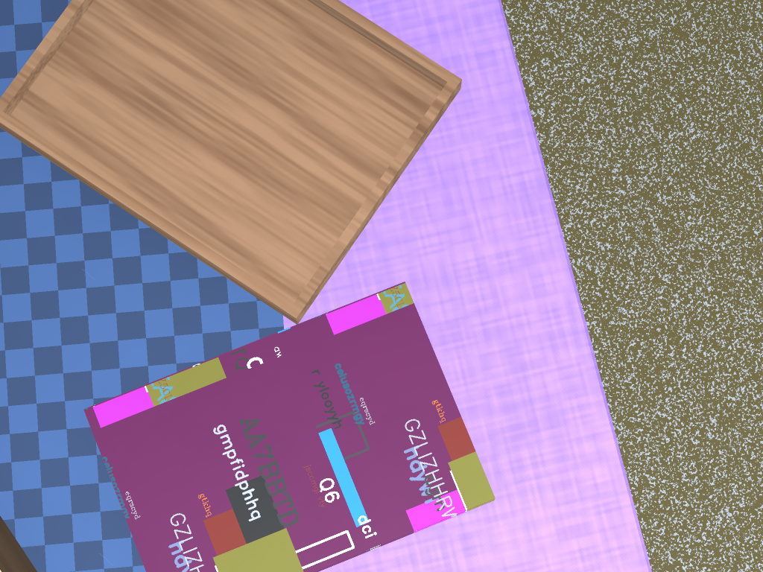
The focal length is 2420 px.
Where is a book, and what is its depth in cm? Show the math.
Pixel: (293, 447)
Edge pixels: (126, 520), (450, 391)
Size in pixels = sqrt((450 - 126)^2 + (520 - 391)^2) = 349 px
Real size: about 20.0 cm
Distance from the camera = focal length * real size / size in pixels = 2420 * 20.0 / 349 = 138.7 cm
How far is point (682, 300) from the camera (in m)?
2.270
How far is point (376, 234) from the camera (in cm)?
142.7
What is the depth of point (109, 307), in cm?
141.8
